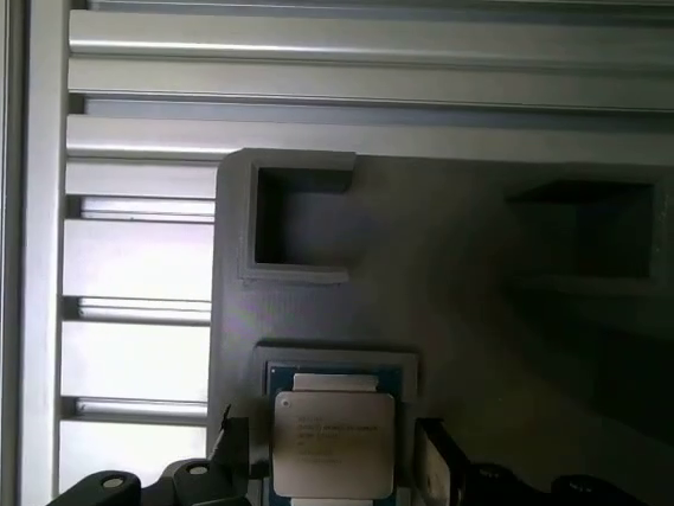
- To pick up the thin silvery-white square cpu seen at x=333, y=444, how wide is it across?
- roughly 1.7 in
